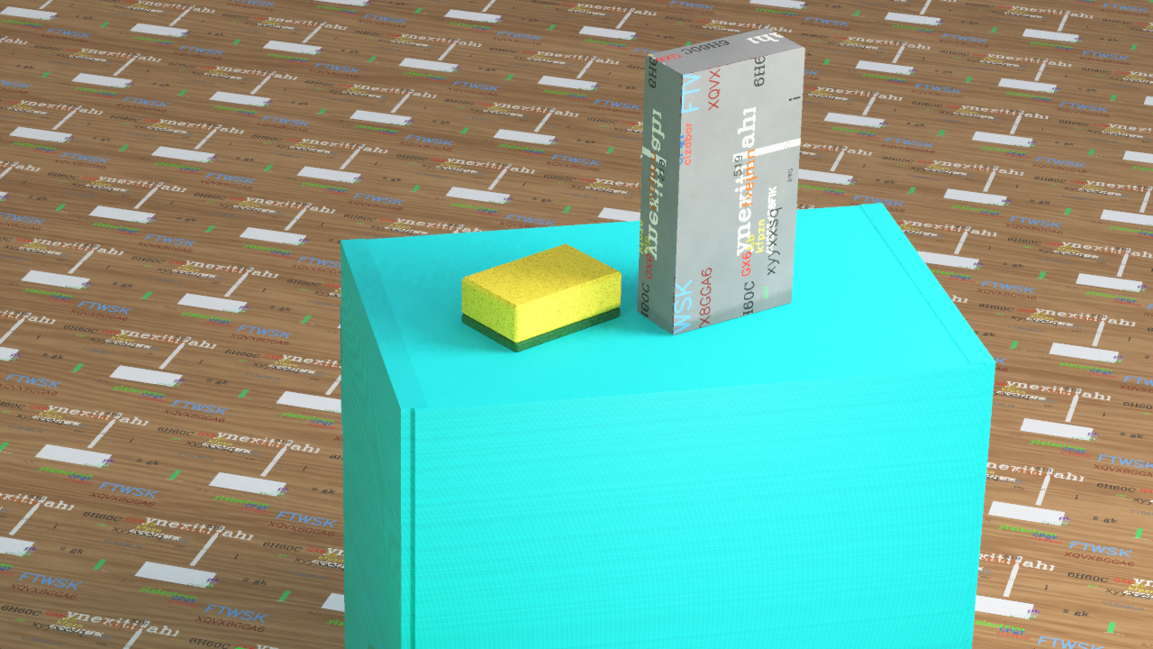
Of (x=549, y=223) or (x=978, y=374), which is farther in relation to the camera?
(x=549, y=223)

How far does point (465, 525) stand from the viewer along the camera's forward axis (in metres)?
2.08

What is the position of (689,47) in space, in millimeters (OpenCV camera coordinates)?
(70, -170, 2097)

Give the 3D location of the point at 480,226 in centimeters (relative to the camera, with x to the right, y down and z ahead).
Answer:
(-9.6, -9.8, 341.7)

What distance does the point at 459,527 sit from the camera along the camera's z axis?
2075 mm

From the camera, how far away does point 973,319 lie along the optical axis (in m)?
3.25

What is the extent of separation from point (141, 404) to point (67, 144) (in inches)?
23.83

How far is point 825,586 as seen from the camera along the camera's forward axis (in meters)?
2.15

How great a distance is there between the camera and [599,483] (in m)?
2.08

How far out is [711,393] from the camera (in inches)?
81.53

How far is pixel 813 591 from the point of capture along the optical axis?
84.63 inches

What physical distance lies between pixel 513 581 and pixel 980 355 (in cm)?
32.2

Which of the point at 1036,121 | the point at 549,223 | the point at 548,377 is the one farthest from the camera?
the point at 1036,121

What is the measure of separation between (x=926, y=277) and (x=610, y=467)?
0.28 m

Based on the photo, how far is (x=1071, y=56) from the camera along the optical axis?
3871 mm

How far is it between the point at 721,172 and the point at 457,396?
0.712 feet

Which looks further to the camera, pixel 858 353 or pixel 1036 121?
pixel 1036 121

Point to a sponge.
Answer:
(540,297)
